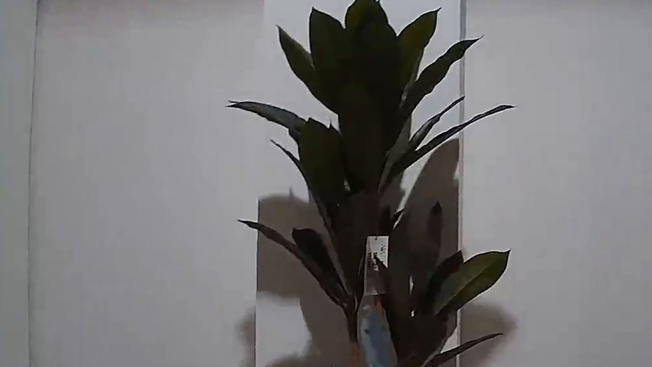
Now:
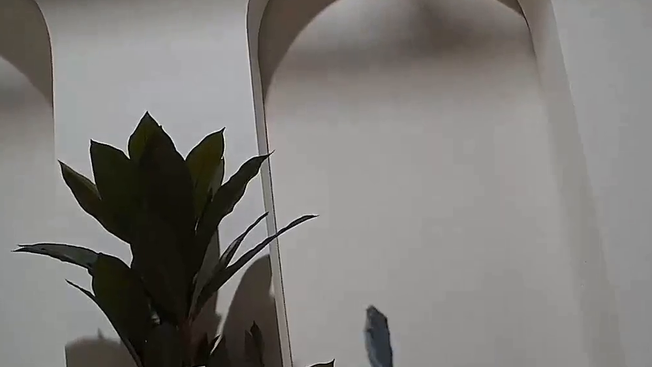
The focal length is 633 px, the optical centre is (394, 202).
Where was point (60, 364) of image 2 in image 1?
[254, 215]
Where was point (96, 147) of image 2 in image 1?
[316, 16]
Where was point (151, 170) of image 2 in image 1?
[364, 43]
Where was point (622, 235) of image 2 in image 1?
out of view
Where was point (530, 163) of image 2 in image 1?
out of view
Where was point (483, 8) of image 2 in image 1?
out of view
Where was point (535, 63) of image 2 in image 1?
out of view
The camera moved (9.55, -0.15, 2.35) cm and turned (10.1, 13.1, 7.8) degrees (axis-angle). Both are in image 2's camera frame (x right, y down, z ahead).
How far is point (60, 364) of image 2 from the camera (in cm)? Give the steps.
Same point in image 1: (254, 215)
Lens distortion: too large to triangulate
Depth by eye ≈ 154.6 cm
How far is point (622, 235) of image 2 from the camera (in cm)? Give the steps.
Same point in image 1: out of view, so can't triangulate
Depth by eye ≈ 154.3 cm
